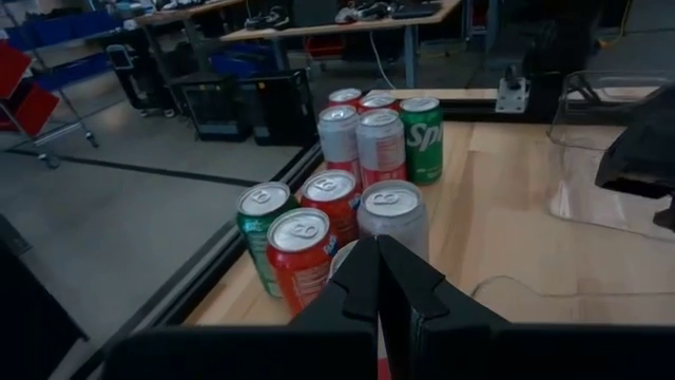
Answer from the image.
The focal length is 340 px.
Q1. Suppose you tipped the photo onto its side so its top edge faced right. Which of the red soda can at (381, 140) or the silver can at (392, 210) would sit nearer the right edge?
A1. the red soda can

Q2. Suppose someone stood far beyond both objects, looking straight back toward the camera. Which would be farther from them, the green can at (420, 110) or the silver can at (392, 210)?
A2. the silver can

